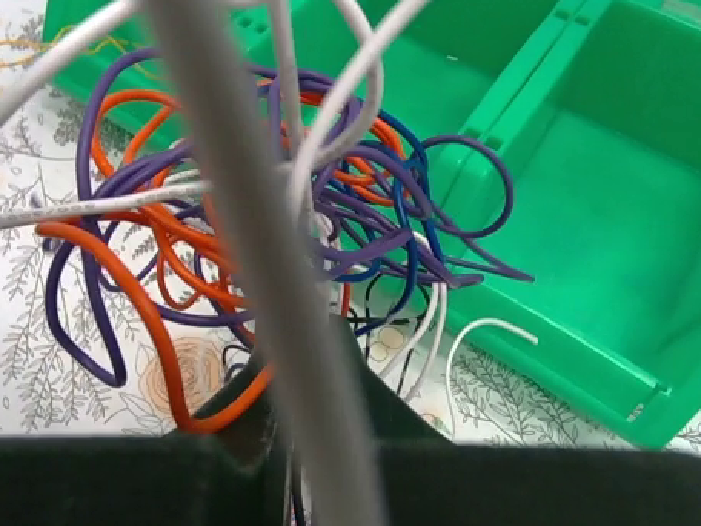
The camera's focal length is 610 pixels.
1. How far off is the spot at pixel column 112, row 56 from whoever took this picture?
33.5 cm
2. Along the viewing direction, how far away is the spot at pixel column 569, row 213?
32.5 cm
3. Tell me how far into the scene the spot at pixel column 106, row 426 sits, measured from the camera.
26.7 cm
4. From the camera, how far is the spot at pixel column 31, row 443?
3.3 cm
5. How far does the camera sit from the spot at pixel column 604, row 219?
32.4 cm
